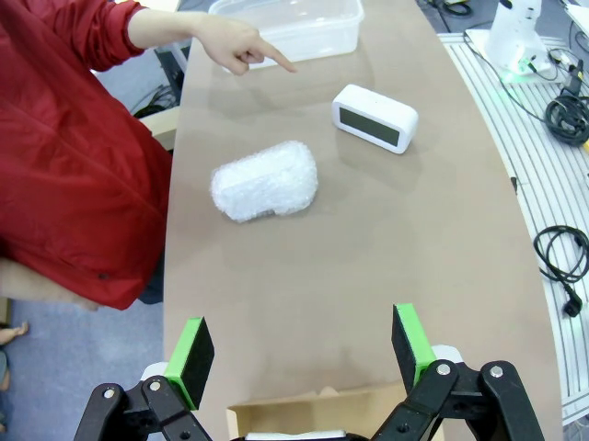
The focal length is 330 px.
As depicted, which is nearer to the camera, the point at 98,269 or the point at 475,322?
the point at 475,322

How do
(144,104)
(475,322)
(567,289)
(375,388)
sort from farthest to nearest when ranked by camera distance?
(144,104)
(567,289)
(475,322)
(375,388)

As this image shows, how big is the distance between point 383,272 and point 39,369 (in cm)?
211.0

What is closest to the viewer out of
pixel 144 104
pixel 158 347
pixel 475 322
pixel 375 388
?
pixel 375 388

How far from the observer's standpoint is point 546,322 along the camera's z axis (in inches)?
15.33

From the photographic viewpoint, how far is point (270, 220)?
1.727 ft

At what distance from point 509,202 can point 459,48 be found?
1.938ft

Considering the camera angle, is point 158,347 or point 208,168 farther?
point 158,347

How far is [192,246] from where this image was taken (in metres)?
0.531

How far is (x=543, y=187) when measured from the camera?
0.604m

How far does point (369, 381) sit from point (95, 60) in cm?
70.0

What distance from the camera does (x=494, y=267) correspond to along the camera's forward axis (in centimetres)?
43.8

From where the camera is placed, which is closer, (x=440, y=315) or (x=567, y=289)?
(x=440, y=315)

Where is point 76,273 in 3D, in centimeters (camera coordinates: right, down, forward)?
(-39.2, 8.4, 50.3)

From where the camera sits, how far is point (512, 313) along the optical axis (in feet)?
1.337

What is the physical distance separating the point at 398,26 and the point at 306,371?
746mm

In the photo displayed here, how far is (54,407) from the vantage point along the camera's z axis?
1.351 metres

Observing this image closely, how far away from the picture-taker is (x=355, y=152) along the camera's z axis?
21.64 inches

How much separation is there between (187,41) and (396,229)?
5.030ft

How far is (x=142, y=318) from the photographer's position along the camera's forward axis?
1488 millimetres

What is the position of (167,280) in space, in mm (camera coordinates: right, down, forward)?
(-213, 90, 515)

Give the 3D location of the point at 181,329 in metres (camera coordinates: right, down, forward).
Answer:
(-0.178, 0.160, 0.481)

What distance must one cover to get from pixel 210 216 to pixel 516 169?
65.4 centimetres
